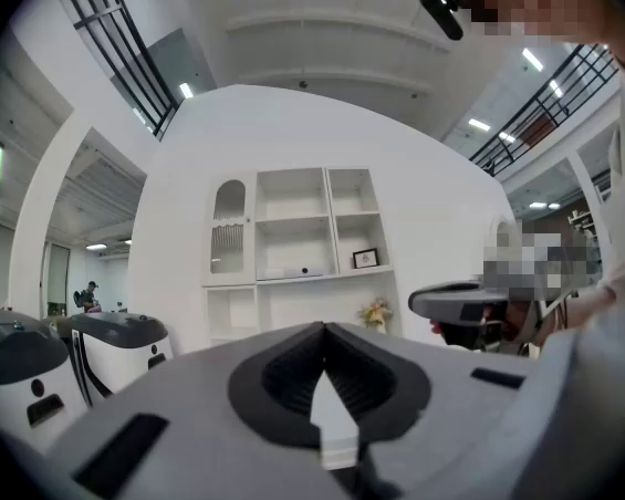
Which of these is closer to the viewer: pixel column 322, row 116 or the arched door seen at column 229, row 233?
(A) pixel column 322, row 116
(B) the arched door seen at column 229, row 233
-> (B) the arched door seen at column 229, row 233
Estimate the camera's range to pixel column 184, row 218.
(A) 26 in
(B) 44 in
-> (B) 44 in
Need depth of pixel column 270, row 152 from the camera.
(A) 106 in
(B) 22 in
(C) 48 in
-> (C) 48 in
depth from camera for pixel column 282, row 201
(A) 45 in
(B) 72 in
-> (A) 45 in
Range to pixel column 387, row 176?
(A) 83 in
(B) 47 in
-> (B) 47 in
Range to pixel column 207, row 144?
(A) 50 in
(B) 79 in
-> (A) 50 in
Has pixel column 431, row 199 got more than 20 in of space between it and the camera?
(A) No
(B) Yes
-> (B) Yes
